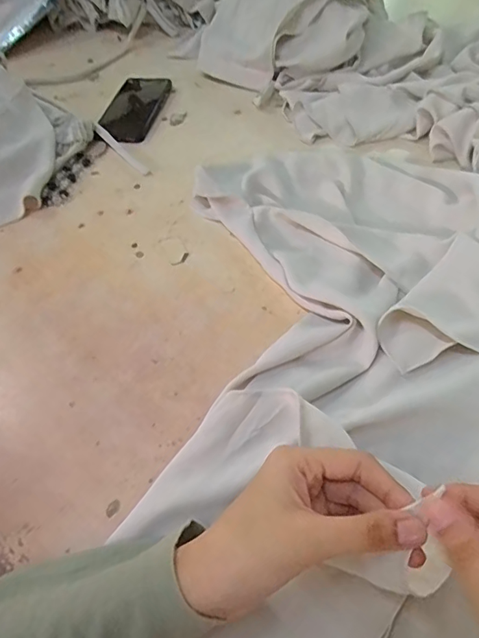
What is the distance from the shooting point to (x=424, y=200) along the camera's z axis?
19.93 inches

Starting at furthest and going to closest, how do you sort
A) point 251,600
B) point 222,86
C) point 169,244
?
point 222,86 → point 169,244 → point 251,600

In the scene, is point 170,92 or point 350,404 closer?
point 350,404

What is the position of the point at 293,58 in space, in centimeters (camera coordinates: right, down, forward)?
(7.9, -38.2, 67.3)

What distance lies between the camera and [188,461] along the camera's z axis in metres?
0.34

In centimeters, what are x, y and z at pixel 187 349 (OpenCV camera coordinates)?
(-4.8, 2.9, 42.5)

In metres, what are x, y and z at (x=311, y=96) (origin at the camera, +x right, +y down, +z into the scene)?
(0.101, -0.310, 0.640)

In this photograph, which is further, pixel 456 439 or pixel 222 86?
pixel 222 86

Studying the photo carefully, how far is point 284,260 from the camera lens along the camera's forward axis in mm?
469

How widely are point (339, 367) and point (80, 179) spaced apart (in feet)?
1.36

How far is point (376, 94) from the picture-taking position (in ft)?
2.03

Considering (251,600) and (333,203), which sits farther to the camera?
(333,203)

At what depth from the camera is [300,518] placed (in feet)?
0.76

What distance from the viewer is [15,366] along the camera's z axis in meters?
0.43

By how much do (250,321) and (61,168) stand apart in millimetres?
339

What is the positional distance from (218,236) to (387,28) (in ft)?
1.45

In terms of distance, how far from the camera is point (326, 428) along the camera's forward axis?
1.088ft

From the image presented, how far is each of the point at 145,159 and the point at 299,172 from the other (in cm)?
20.4

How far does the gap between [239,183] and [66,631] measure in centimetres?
44.4

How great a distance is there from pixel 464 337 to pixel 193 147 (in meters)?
0.42

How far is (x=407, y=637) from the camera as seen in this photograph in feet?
0.93

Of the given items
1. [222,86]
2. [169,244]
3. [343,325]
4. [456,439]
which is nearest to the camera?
[456,439]

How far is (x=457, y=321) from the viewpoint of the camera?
14.89 inches
